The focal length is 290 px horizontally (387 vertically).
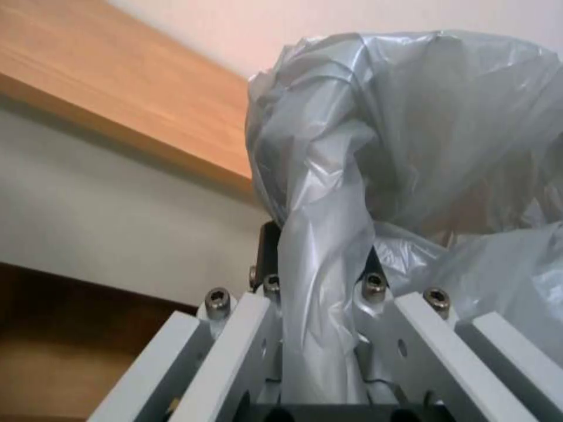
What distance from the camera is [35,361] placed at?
1.484 ft

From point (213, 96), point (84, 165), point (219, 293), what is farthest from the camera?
point (213, 96)

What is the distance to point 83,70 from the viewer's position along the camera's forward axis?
10.60 inches

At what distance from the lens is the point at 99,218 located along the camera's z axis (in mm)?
282

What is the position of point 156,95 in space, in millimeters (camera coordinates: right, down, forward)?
(-135, -94, 307)

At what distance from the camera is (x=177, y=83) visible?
0.365 m

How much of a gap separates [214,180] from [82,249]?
0.157 meters

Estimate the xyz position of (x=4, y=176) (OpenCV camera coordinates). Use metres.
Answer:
(-0.246, -0.023, 0.251)

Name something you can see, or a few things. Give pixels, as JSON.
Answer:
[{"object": "bag", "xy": [328, 193]}]

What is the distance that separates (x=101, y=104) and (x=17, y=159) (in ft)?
0.276

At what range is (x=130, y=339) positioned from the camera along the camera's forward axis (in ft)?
1.783

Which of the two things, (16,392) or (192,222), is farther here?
(16,392)

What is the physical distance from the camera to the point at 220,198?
0.287 m

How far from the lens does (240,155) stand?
30.0 cm

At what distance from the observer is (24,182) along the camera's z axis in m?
0.256

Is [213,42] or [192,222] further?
[213,42]

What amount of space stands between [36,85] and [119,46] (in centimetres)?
16.4

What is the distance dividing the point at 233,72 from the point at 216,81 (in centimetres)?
10.3
